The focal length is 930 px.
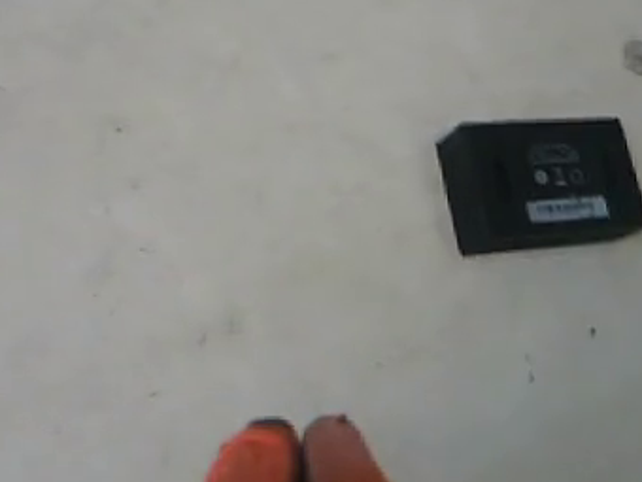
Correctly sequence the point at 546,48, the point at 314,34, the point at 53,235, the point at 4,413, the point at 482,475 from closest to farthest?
the point at 4,413 → the point at 53,235 → the point at 482,475 → the point at 314,34 → the point at 546,48

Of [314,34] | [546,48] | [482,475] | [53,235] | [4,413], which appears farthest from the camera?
[546,48]

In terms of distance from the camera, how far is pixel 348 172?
0.387 m

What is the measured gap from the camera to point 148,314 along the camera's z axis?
0.338 m

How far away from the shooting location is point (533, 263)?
0.406 meters

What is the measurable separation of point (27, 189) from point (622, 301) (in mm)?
258

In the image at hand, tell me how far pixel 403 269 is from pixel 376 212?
26 mm

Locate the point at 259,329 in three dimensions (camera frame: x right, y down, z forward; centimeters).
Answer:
(-2.3, 3.4, 35.1)

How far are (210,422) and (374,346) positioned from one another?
0.241 feet

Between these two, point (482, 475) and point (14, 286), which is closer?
point (14, 286)

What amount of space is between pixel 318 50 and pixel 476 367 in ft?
0.491

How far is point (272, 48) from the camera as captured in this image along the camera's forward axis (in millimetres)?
392

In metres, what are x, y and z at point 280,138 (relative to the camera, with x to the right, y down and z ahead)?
(-0.017, -0.042, 0.380)

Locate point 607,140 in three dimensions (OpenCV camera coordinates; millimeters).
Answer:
(125, -44, 414)

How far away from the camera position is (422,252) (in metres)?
0.388

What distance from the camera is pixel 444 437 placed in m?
0.366

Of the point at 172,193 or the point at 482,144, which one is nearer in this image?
the point at 172,193

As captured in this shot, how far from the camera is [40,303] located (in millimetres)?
325

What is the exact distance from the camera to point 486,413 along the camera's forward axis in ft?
1.234

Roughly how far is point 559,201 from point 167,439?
0.620ft

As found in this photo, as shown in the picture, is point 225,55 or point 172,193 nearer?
point 172,193

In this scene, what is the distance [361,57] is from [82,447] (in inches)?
7.95

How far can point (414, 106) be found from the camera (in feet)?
1.343
